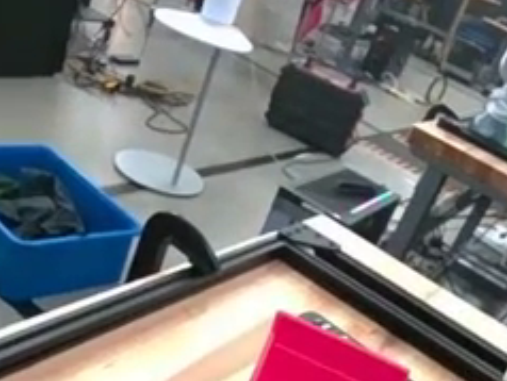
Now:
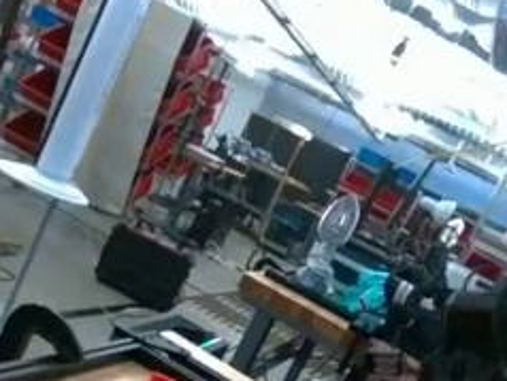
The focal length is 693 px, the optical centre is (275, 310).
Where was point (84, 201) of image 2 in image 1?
[247, 47]
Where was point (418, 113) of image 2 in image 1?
out of view
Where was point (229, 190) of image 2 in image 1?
[407, 12]
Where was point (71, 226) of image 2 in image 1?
[240, 68]
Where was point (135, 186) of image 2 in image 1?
[304, 18]
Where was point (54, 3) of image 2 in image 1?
out of view
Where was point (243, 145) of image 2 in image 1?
out of view
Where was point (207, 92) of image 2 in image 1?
out of view
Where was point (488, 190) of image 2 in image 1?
out of view
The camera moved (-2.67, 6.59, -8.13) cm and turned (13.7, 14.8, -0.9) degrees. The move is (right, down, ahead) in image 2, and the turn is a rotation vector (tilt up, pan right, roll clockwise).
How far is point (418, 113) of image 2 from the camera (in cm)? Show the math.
Same point in image 1: out of view, so can't triangulate
Estimated depth ≈ 483.4 cm
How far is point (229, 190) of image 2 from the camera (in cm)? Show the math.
Same point in image 1: (407, 12)
Lens distortion: small
With the camera's turn undone = (407, 12) rotated by (-13.7, -14.8, 0.9) degrees = (226, 197)
Disparity in y = 197 - 190 = 7 px, too small to triangulate
Estimated depth ≈ 489.6 cm
